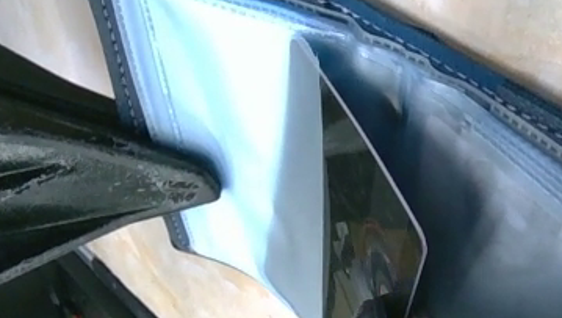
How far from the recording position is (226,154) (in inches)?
7.16

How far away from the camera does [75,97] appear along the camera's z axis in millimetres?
184

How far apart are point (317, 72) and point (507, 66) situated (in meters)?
0.043

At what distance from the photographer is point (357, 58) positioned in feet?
0.439

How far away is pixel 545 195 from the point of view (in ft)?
0.340

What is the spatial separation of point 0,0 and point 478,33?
0.275m

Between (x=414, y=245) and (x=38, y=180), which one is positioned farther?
(x=38, y=180)

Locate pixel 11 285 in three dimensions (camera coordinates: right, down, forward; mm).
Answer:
(-148, 72, 411)

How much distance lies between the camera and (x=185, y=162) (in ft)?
0.609

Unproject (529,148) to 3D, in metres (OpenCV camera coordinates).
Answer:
(0.040, -0.002, 0.105)

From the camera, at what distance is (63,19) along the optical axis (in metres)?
0.276

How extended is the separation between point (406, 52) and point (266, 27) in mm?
36

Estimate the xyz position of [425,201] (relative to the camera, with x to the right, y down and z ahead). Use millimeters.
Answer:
(28, 8, 129)

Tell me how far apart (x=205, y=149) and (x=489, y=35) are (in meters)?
0.095

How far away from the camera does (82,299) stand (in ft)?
1.314

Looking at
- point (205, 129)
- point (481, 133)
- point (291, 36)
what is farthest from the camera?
point (205, 129)

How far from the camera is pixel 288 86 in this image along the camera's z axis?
15.2cm

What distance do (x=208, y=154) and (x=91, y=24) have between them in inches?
3.67

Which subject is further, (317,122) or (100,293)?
(100,293)

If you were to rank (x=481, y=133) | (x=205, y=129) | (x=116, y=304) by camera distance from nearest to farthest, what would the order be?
(x=481, y=133) < (x=205, y=129) < (x=116, y=304)

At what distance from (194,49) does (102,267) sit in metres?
0.237

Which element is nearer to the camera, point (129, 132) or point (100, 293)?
point (129, 132)

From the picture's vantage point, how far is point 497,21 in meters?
0.107
